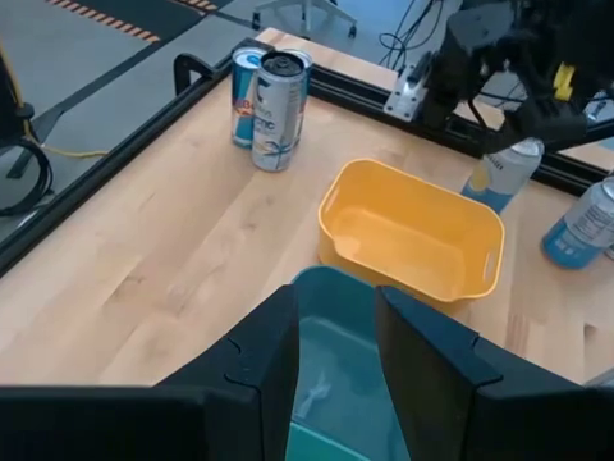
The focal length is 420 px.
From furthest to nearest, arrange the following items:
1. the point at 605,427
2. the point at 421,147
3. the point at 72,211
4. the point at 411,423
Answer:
the point at 421,147 > the point at 72,211 > the point at 411,423 > the point at 605,427

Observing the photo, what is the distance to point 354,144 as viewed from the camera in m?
0.678

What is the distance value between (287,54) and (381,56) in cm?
228.0

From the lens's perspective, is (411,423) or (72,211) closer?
(411,423)

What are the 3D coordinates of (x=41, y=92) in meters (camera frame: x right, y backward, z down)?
(-1.296, -1.995, -0.671)

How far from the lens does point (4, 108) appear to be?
148.9 cm

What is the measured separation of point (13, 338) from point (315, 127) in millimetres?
502

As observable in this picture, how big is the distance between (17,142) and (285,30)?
182.2 cm

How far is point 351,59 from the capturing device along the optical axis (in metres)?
0.855

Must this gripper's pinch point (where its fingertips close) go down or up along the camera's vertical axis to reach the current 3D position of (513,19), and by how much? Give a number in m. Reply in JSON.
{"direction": "up", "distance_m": 0.199}

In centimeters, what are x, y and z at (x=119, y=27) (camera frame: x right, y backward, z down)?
(-114.0, -249.7, -123.2)

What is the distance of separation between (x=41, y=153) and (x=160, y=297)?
4.538ft

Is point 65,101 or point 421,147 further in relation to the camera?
point 65,101

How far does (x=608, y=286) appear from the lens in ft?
1.857

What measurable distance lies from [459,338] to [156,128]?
0.622m

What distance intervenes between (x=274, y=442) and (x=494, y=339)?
473 mm

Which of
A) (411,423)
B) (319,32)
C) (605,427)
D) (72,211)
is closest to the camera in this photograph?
(605,427)

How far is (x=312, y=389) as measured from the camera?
41.4cm

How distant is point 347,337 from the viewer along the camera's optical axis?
0.455 metres

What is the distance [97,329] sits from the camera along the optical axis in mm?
420

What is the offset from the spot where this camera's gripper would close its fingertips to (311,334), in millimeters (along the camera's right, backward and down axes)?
(-4, -341, 93)

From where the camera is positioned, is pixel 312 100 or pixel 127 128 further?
pixel 127 128

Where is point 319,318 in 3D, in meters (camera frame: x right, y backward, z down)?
(0.013, -0.458, 0.097)

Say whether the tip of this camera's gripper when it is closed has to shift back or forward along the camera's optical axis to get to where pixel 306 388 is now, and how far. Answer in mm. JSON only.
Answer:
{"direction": "forward", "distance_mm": 304}

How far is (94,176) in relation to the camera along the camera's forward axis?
1.758 ft

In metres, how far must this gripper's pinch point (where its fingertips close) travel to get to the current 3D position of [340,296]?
0.326

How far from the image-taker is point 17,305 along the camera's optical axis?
0.424 metres
